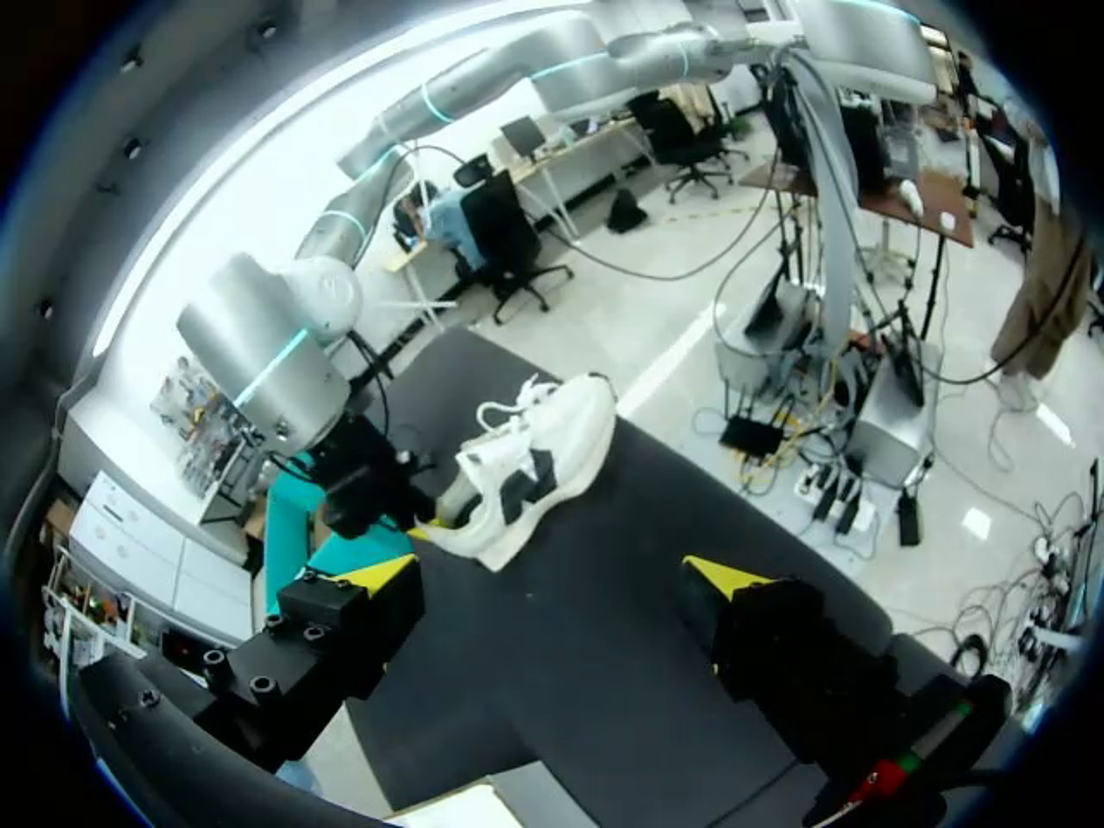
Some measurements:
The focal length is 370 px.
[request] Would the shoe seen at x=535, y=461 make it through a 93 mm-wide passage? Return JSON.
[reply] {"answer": false}
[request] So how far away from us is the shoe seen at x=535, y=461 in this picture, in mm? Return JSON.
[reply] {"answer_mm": 415}
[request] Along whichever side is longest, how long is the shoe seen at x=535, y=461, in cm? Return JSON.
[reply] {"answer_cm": 25.1}
